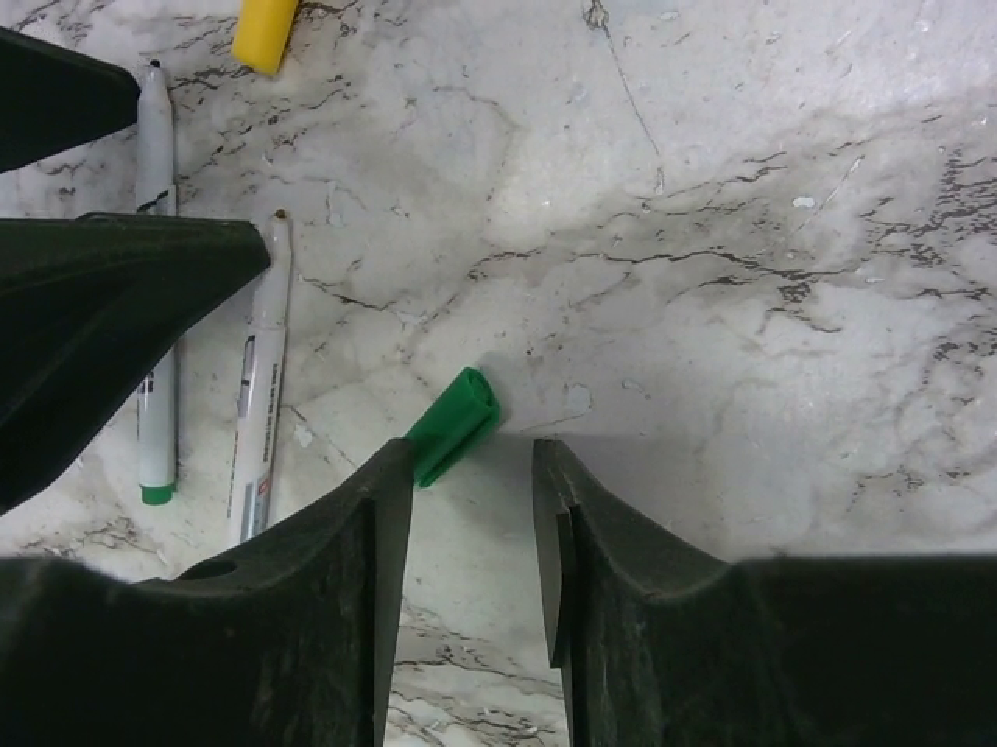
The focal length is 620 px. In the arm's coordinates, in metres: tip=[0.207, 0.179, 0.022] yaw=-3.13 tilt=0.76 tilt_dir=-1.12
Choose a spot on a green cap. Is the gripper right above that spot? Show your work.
Green cap: pixel (465, 413)
Going straight down, the gripper lands at: (483, 443)
Error right in the picture ≈ -0.003 m
Error up in the picture ≈ 0.009 m
Picture right, in the arm's axes = (cos(yaw), sin(yaw)) = (cos(-3.13), sin(-3.13)) = (-1.000, -0.012)
Picture up, in the arm's axes = (-sin(yaw), cos(yaw)) = (0.012, -1.000)
Move = error right · picture right + error up · picture up = -0.003 · (-1.000, -0.012) + 0.009 · (0.012, -1.000) = (0.003, -0.009) m
Goal = tip + move = (0.207, 0.179) + (0.003, -0.009) = (0.210, 0.170) m
Length of the move = √(0.003² + (-0.009)²) = 0.009 m
Lined up (within 0.02 m)? 0.009 < 0.02, so yes
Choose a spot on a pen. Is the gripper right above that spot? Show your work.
Pen: pixel (265, 341)
Going straight down, the gripper lands at: (483, 443)
Error right in the picture ≈ -0.061 m
Error up in the picture ≈ 0.024 m
Picture right, in the arm's axes = (cos(yaw), sin(yaw)) = (cos(-3.13), sin(-3.13)) = (-1.000, -0.012)
Picture up, in the arm's axes = (-sin(yaw), cos(yaw)) = (0.012, -1.000)
Move = error right · picture right + error up · picture up = -0.061 · (-1.000, -0.012) + 0.024 · (0.012, -1.000) = (0.061, -0.023) m
Goal = tip + move = (0.207, 0.179) + (0.061, -0.023) = (0.268, 0.156) m
Length of the move = √(0.061² + (-0.023)²) = 0.065 m
Lined up (within 0.02 m)? 0.065 ≥ 0.02, so no
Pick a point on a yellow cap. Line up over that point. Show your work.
Yellow cap: pixel (254, 30)
Going straight down, the gripper lands at: (483, 443)
Error right in the picture ≈ -0.053 m
Error up in the picture ≈ 0.099 m
Picture right, in the arm's axes = (cos(yaw), sin(yaw)) = (cos(-3.13), sin(-3.13)) = (-1.000, -0.012)
Picture up, in the arm's axes = (-sin(yaw), cos(yaw)) = (0.012, -1.000)
Move = error right · picture right + error up · picture up = -0.053 · (-1.000, -0.012) + 0.099 · (0.012, -1.000) = (0.054, -0.098) m
Goal = tip + move = (0.207, 0.179) + (0.054, -0.098) = (0.261, 0.081) m
Length of the move = √(0.054² + (-0.098)²) = 0.112 m
Lined up before moving (within 0.02 m)? 0.112 ≥ 0.02, so no
